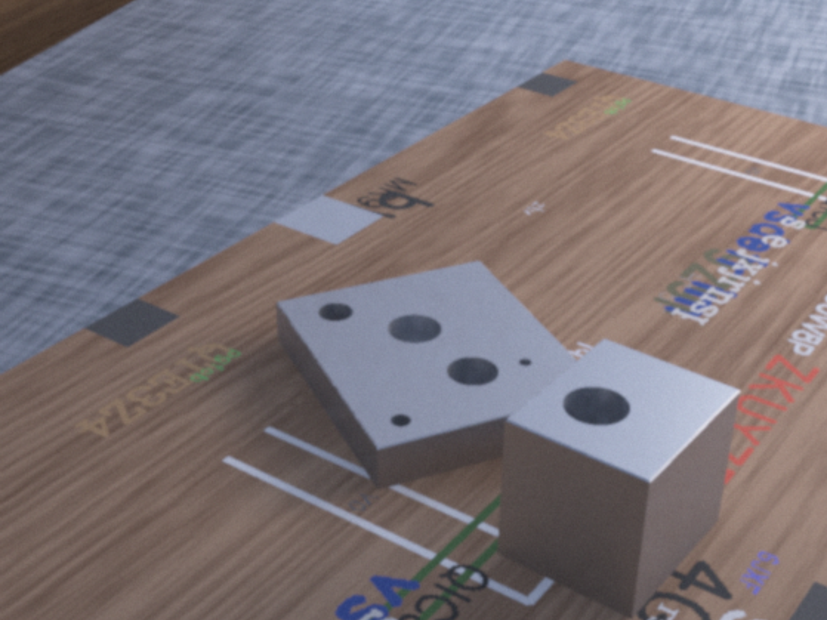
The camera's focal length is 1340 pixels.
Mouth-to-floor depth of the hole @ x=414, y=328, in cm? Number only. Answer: 0.7
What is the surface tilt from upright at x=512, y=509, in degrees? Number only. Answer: 0
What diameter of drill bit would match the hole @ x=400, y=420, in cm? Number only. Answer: 0.7
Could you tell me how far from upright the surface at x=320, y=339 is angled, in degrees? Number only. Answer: 90
